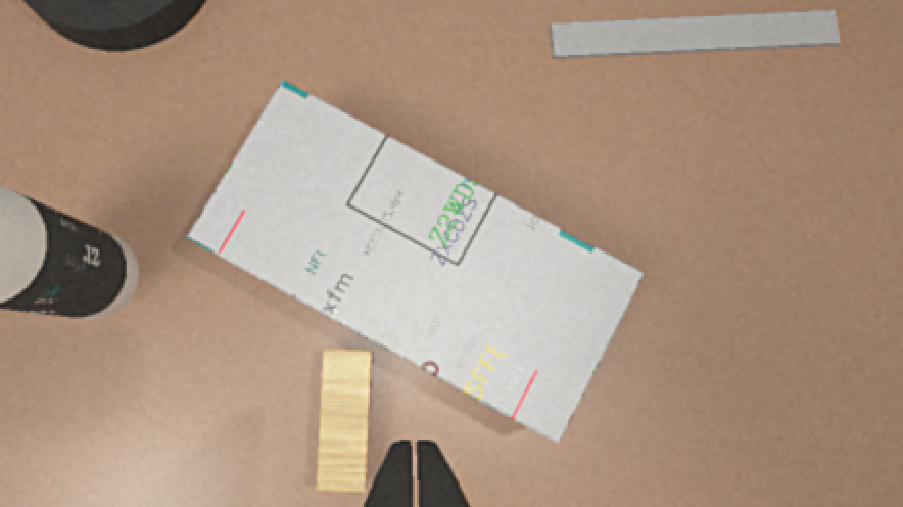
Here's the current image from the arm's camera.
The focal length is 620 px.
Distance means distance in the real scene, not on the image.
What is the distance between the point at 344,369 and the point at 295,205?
3.3 in
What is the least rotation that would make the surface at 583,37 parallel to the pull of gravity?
90°
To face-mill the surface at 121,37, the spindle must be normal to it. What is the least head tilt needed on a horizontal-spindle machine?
1°
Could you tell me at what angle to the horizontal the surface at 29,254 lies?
89°
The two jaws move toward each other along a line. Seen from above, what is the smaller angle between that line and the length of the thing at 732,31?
3°
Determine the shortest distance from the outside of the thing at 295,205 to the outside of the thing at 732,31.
4.2 in
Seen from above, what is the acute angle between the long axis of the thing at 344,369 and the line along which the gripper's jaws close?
87°
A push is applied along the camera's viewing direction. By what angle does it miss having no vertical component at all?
79°
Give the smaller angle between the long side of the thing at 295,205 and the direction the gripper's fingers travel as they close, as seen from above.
30°
